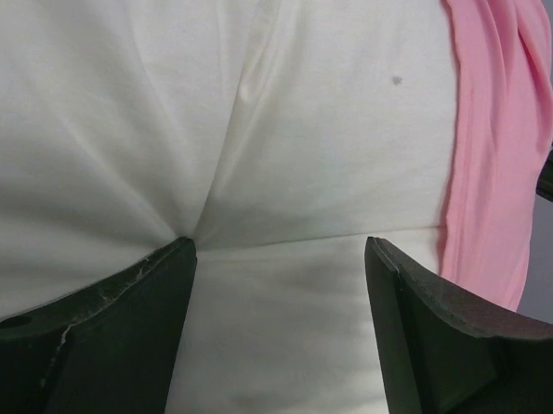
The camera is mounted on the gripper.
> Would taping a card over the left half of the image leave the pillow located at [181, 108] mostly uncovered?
no
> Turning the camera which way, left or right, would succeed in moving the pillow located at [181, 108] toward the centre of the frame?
left
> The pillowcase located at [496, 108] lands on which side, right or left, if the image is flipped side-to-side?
left
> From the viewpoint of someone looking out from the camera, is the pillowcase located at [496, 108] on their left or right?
right
